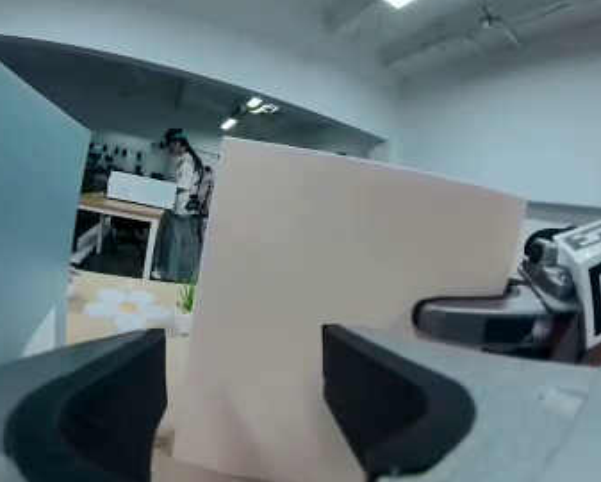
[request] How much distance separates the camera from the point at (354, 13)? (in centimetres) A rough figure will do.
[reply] 234 cm
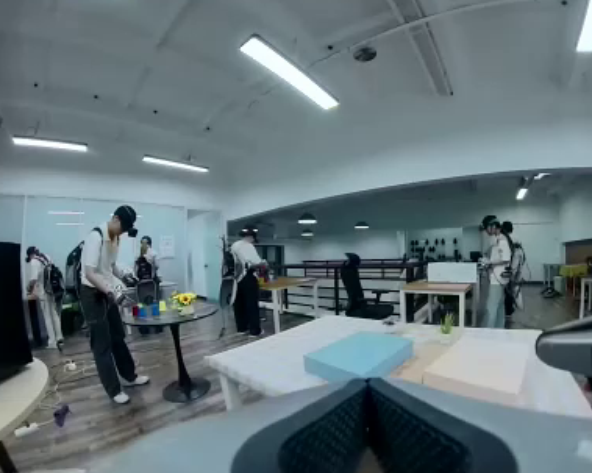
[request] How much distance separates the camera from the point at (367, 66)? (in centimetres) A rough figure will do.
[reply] 269 cm
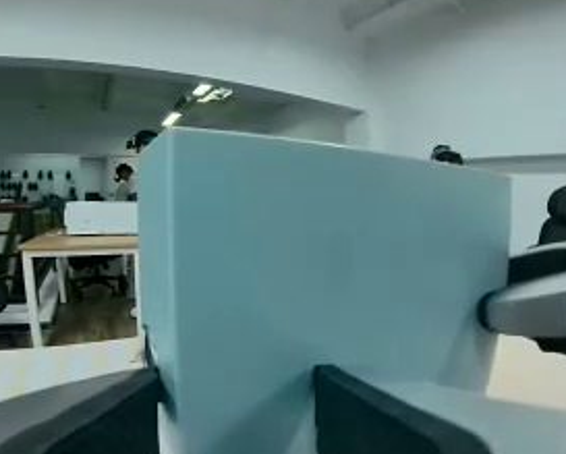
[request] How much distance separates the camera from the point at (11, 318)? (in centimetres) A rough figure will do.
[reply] 184 cm
